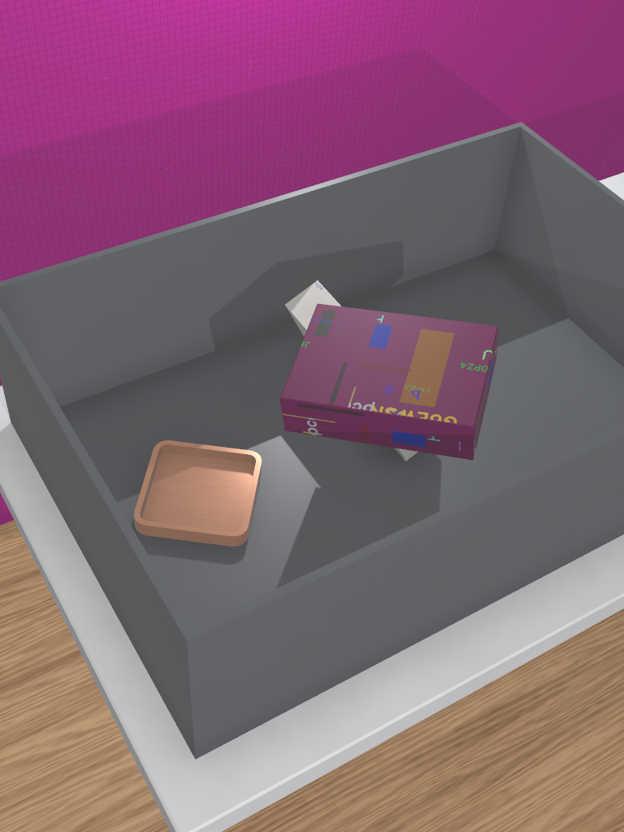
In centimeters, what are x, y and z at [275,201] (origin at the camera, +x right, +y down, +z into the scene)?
(-3.5, -20.8, 101.6)

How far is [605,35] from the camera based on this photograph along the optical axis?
1.683 meters

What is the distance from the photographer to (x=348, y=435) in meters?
0.900

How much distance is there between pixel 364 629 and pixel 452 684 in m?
0.103

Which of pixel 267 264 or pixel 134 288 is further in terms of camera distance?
pixel 267 264

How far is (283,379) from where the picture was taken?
108.5 centimetres

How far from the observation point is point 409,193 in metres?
1.108

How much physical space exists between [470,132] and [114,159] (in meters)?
0.606

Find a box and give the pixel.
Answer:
[392,380]

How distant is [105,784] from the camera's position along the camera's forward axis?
55.45 inches

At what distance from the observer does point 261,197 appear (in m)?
1.524

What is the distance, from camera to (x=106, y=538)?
799 mm

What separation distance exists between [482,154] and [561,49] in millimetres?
636

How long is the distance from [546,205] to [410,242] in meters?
0.151

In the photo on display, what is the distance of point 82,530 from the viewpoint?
2.901ft

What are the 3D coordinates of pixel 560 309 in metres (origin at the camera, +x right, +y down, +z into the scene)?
(0.279, -0.119, 1.182)

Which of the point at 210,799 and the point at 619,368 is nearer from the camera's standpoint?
the point at 210,799

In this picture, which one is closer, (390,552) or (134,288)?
(390,552)
